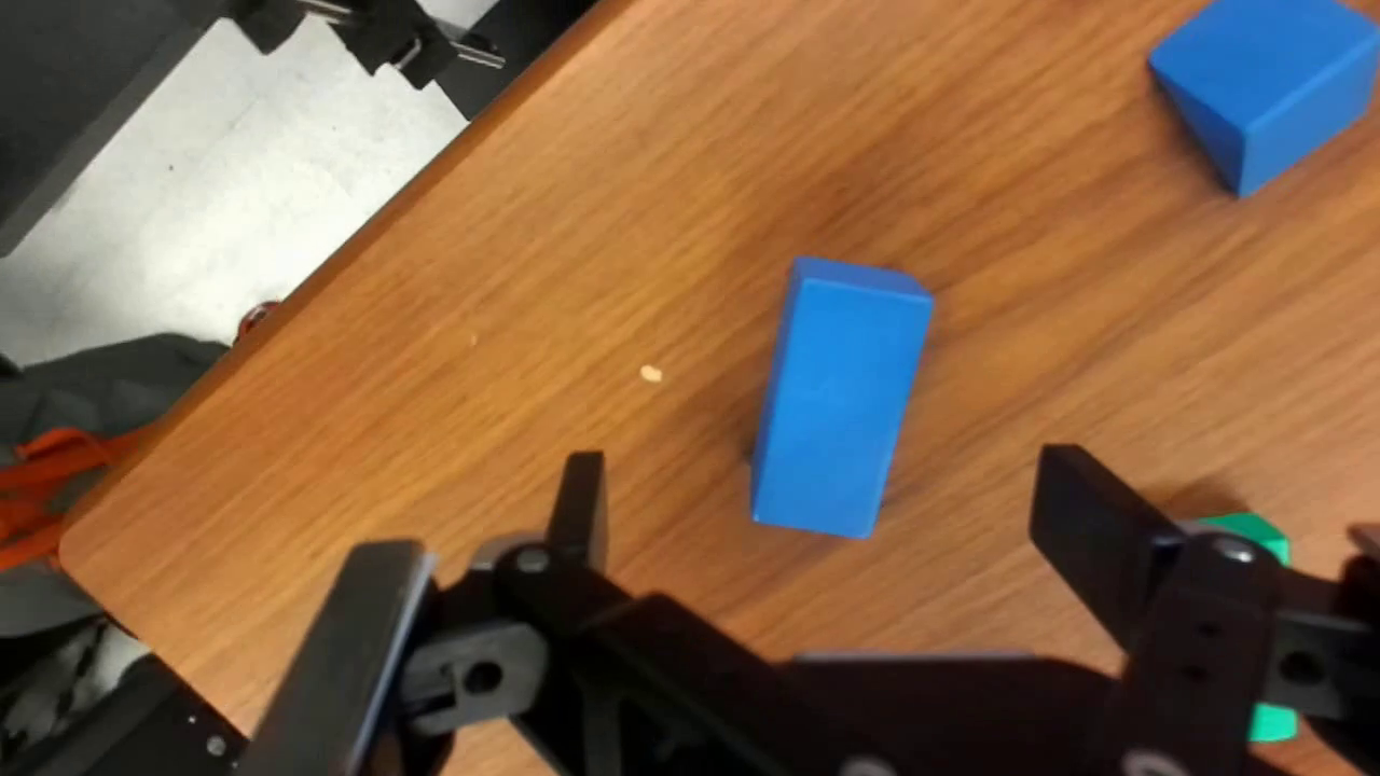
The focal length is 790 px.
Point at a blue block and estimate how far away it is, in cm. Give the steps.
Location: (855, 321)
Opposite edges: (809, 530), (866, 268)
Size in the image = √((866 - 809)² + (530 - 268)²) = 268 px
Real size ≈ 6.4 cm
Depth = focal length · real size / size in the image = 790 · 6.4 / 268 = 18.9 cm
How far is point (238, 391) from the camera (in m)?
0.225
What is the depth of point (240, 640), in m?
0.253
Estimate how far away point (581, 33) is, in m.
0.191
